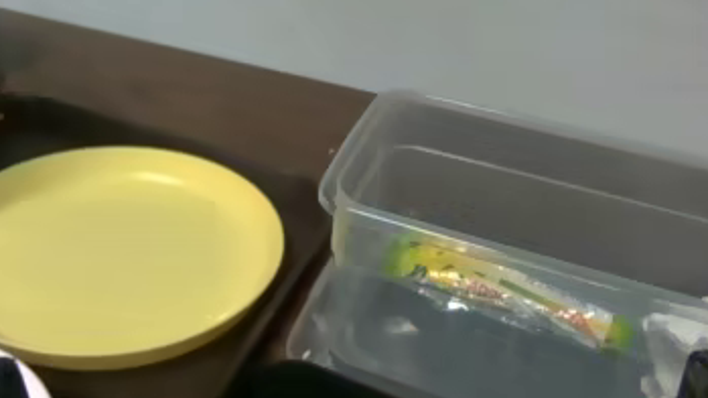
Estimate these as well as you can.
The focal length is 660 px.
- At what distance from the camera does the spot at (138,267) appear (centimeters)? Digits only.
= 36.5
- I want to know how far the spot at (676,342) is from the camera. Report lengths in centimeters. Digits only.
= 33.5
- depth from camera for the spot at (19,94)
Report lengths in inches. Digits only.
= 20.7
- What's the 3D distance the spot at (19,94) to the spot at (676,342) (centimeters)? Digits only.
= 49.9
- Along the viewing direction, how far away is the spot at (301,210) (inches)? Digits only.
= 17.1
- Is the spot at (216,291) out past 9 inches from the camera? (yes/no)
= Yes
